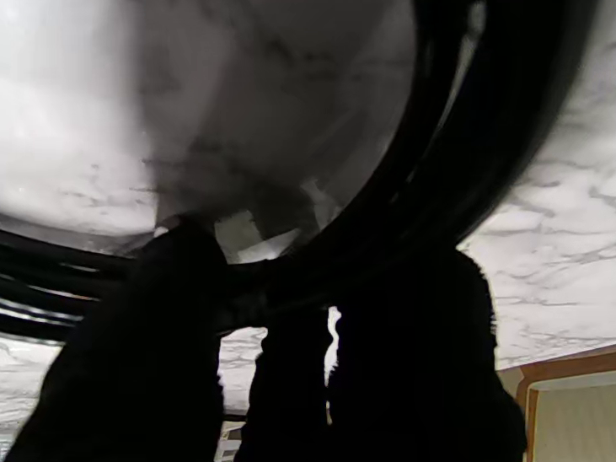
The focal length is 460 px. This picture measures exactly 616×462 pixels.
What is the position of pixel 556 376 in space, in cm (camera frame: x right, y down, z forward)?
(30.0, 17.7, 57.0)

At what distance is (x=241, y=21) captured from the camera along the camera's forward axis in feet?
0.224

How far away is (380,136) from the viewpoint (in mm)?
92

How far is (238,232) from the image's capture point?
0.116 metres

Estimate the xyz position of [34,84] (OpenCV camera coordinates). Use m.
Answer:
(-0.043, -0.023, 0.072)

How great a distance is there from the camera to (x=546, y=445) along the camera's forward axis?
0.534m

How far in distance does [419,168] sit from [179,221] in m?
0.057

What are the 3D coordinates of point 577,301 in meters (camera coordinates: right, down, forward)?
(0.123, 0.033, 0.219)

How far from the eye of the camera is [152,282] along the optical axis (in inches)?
3.04

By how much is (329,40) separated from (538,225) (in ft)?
0.319

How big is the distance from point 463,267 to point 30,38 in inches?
3.35

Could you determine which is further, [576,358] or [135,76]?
[576,358]

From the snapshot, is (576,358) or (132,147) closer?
(132,147)

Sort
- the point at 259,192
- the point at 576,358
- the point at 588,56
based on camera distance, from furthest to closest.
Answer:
1. the point at 576,358
2. the point at 259,192
3. the point at 588,56

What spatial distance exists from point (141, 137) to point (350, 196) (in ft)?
0.152

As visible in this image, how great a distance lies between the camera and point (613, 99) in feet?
0.314

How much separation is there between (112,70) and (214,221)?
0.157 ft

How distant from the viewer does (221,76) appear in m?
0.076

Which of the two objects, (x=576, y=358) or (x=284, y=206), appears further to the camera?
(x=576, y=358)

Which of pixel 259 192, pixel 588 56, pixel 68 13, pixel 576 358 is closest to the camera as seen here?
pixel 68 13

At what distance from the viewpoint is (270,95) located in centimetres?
8.1

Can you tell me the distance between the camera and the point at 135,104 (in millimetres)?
78
